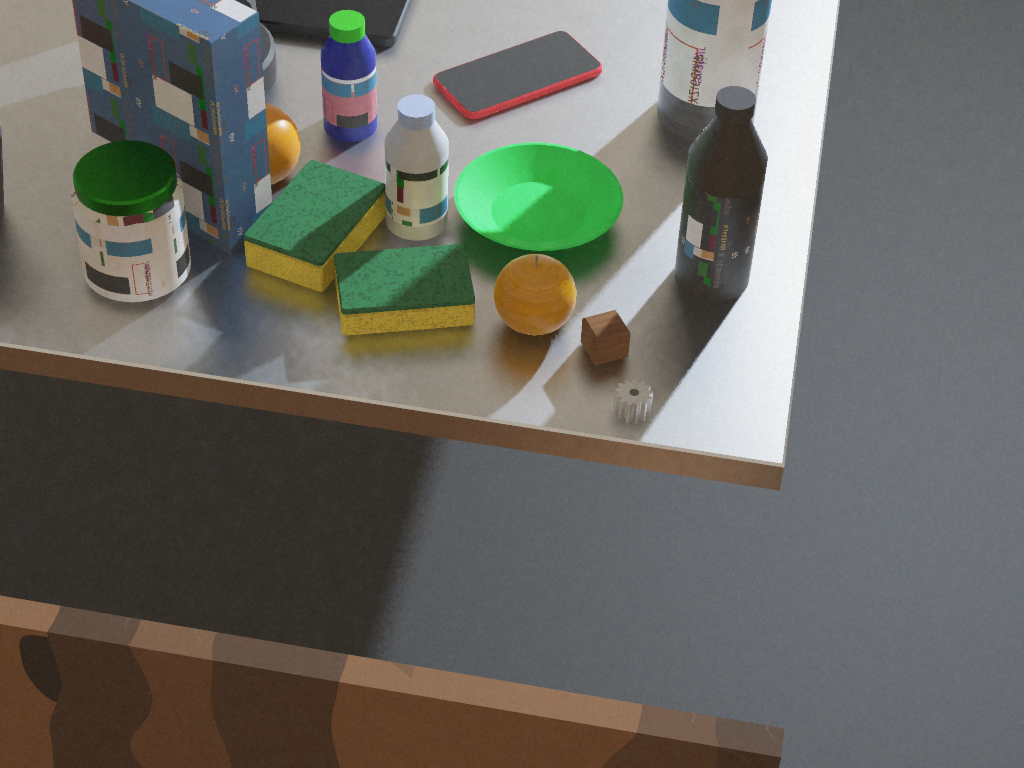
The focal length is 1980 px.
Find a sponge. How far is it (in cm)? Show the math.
Location: (404, 289)
Opposite edges: (337, 294), (471, 283)
Apparent size = √((471 - 337)² + (294 - 283)²) = 134 px
Real size ≈ 10.6 cm
Distance = focal length · real size / apparent size = 1980 · 10.6 / 134 = 156.6 cm
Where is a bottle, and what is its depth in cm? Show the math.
Location: (416, 171)
Opposite edges: (385, 167), (447, 167)
Apparent size = 447 - 385 = 62 px
Real size ≈ 5.0 cm
Distance = focal length · real size / apparent size = 1980 · 5.0 / 62 = 159.7 cm
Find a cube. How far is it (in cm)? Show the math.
Location: (605, 337)
Opposite edges: (582, 343), (629, 331)
Apparent size = √((629 - 582)² + (343 - 331)²) = 49 px
Real size ≈ 3.9 cm
Distance = focal length · real size / apparent size = 1980 · 3.9 / 49 = 157.6 cm
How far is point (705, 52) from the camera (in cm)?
168.2
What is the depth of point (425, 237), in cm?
164.4
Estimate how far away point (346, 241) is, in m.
1.603
